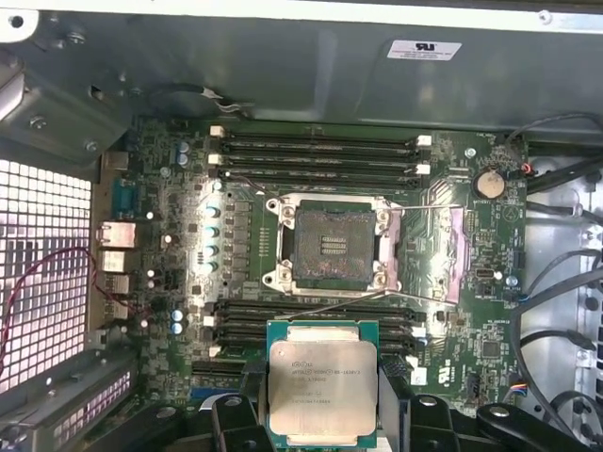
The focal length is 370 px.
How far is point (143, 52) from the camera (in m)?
0.186
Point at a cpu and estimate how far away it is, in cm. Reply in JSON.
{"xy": [322, 381], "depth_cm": 14.4}
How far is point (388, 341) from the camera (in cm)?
27.3
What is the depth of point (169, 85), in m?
0.226
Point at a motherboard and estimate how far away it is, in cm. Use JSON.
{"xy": [490, 312], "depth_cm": 27.9}
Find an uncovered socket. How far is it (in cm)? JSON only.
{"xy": [330, 247], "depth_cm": 27.8}
